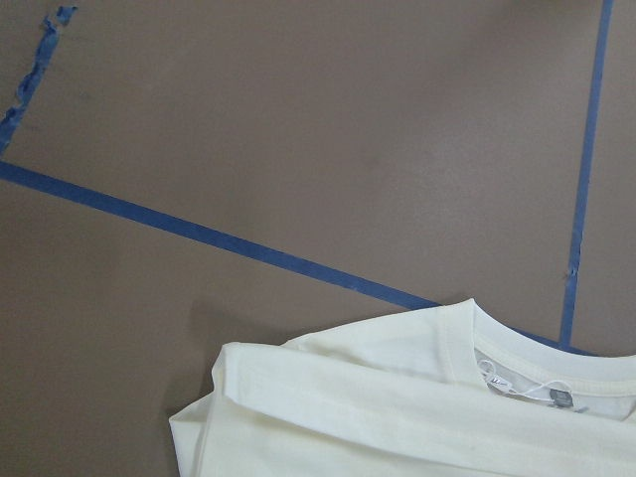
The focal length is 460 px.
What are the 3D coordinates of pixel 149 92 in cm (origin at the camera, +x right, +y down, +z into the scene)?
(-11.0, -9.6, 30.0)

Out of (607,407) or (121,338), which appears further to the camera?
(607,407)

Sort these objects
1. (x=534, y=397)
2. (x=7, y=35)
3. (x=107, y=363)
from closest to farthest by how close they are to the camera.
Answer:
(x=107, y=363), (x=7, y=35), (x=534, y=397)

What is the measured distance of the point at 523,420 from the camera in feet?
1.030

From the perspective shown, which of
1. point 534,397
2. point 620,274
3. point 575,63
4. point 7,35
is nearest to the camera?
point 7,35

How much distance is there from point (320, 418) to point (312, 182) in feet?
0.500

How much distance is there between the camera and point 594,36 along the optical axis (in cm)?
40.8

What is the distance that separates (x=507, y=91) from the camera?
0.372 meters

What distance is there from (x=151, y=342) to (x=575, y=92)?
0.385 meters

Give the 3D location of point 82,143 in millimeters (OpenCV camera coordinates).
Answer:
(-145, -60, 283)

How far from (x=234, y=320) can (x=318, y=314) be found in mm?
54

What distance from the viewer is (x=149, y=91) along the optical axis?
0.984 feet

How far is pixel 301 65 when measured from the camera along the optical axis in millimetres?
331

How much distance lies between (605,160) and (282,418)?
1.090ft

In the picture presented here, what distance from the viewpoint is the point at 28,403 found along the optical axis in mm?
251

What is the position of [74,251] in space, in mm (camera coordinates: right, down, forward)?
(-143, 6, 271)

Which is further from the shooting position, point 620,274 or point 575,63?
point 575,63

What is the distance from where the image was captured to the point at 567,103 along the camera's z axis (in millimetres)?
386

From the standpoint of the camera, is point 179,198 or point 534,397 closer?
point 179,198

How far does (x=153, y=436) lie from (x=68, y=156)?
17.4 cm

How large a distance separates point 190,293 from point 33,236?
95mm

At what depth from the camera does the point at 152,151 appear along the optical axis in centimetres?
29.3

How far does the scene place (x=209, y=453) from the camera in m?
0.267
